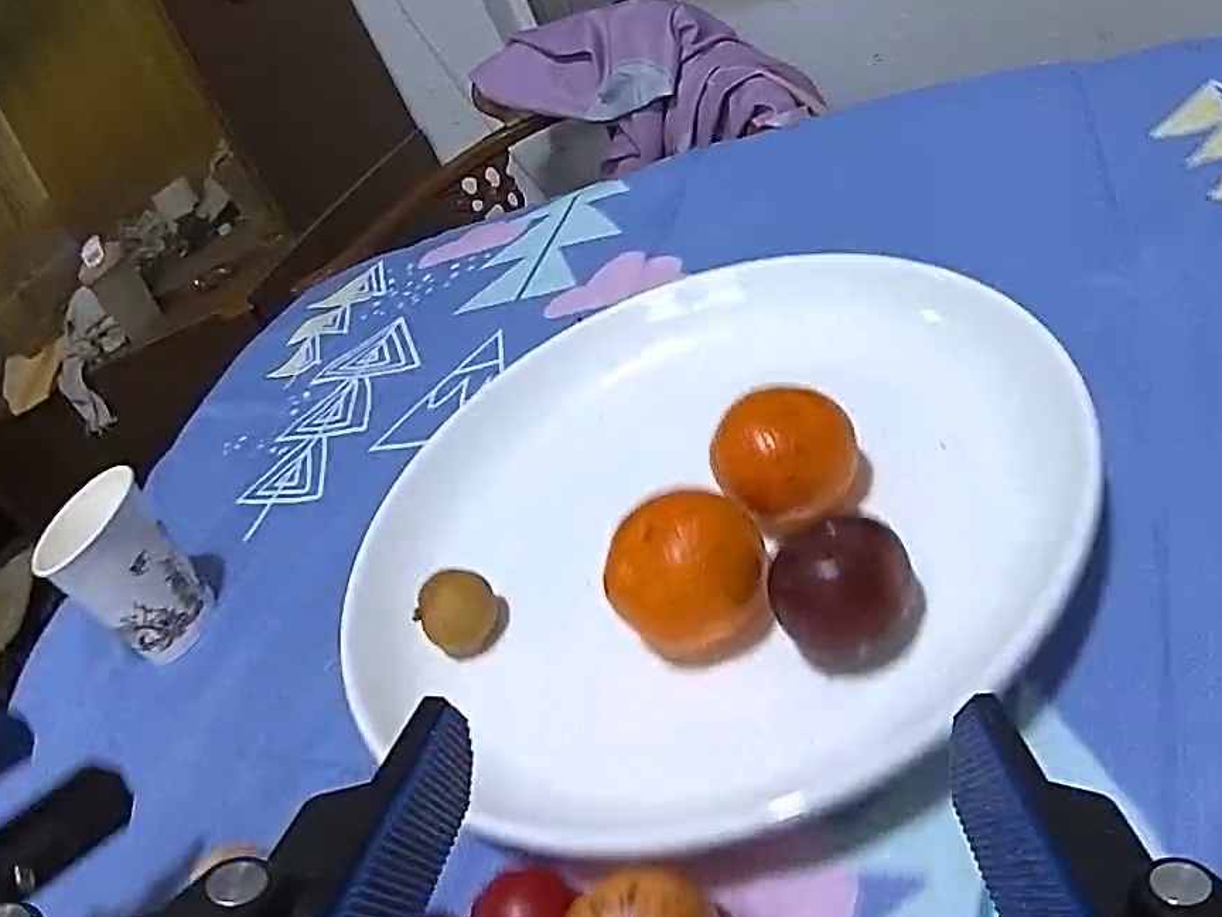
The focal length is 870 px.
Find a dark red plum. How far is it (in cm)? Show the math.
Pixel: (845, 592)
Edge pixels: (782, 628), (910, 564)
Apparent size = √((910 − 782)² + (628 − 564)²) = 143 px
Actual size ≈ 3.7 cm
Depth = focal length × actual size ÷ apparent size = 870 × 3.7 ÷ 143 = 22.5 cm
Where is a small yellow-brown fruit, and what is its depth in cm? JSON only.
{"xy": [458, 613], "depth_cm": 27.9}
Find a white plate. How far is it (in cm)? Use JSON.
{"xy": [937, 358], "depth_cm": 30.8}
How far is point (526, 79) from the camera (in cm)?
106.6
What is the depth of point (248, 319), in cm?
103.5
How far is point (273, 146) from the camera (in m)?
1.092
